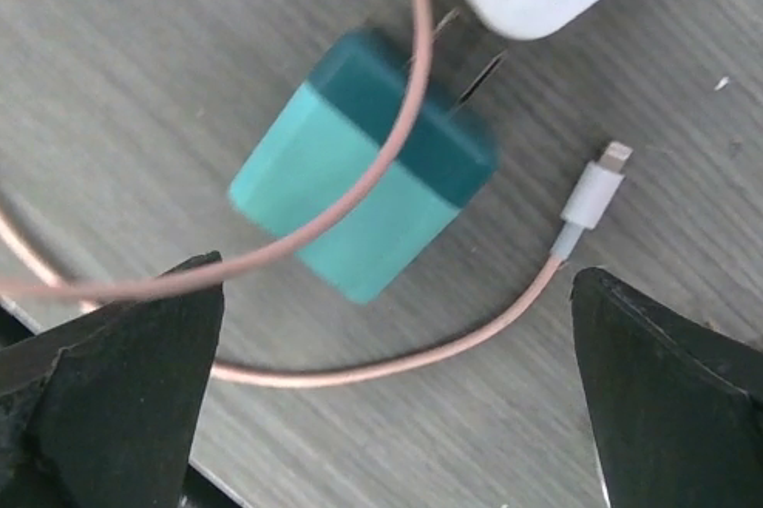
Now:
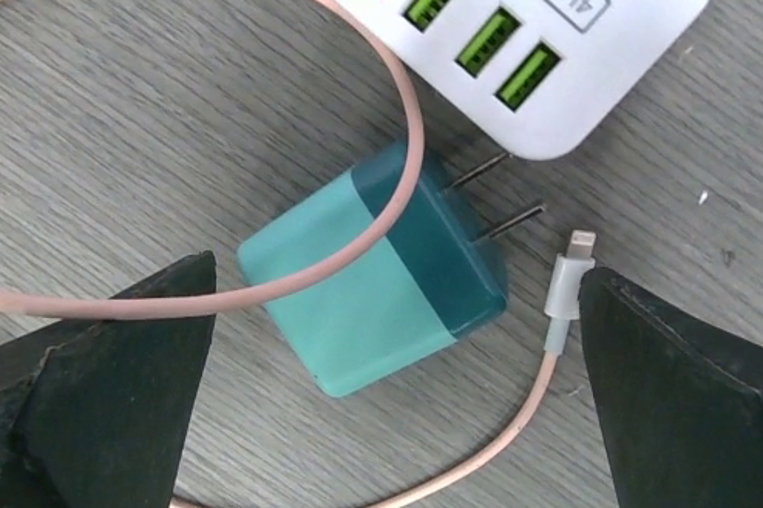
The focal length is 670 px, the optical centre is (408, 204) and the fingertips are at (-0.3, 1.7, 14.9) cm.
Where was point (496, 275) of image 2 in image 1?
[482, 139]
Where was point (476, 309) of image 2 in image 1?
[469, 175]
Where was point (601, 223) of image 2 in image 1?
[615, 95]
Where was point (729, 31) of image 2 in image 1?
out of view
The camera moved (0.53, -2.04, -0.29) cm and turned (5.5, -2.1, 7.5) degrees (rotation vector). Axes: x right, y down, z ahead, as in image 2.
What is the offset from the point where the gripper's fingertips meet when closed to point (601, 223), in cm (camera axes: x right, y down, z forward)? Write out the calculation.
Match in image 1: (615, 95)
Lens distortion: small
Without the rotation = (615, 95) rotated by (-5.5, 2.1, -7.5) degrees = (627, 132)
Parallax in y = 132 − 223 = -91 px
Pixels from centre = 132 − 204 = -72 px
Depth = (focal length × move down − pixels from centre × move ahead) ÷ parallax = (670 × (-2.04) − (-72) × (-0.29)) ÷ (-91) = (-1366.8 − 20.88) ÷ (-91) = -1387.68 ÷ (-91) = 15.2 cm
Right of the camera = (x − centre x) × depth ÷ focal length = (601 − 408) × 15.2 ÷ 670 = 4.4 cm
Down from the camera = (y − centre y) × depth ÷ focal length = (223 − 204) × 15.2 ÷ 670 = 0.4 cm
From the fingertips = (right, down, depth) − fingertips = (4.4, 0.4, 15.2) − (-0.3, 1.7, 14.9) = (4.7, -1.3, 0.3) cm
If I closed now, would that point be between the fingertips? maybe
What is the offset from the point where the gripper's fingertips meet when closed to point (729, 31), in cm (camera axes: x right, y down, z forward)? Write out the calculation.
Match in image 1: out of view, so can't triangulate
Estimated depth ≈ 14.1 cm
Right of the camera = (x − centre x) × depth ÷ focal length = (729 − 408) × 14.1 ÷ 670 = 6.8 cm
Down from the camera = (y − centre y) × depth ÷ focal length = (31 − 204) × 14.1 ÷ 670 = -3.6 cm
From the fingertips = (right, down, depth) − fingertips = (6.8, -3.6, 14.1) − (-0.3, 1.7, 14.9) = (7.1, -5.3, -0.8) cm
If I closed now, would that point be between the fingertips? no
